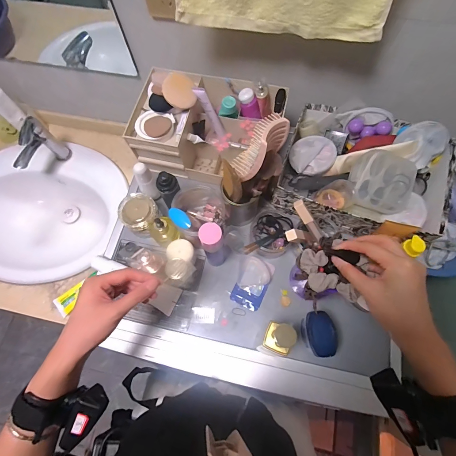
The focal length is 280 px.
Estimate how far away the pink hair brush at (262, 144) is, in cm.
41.1
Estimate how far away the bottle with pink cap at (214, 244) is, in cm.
49.0
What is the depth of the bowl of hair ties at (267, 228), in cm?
55.8
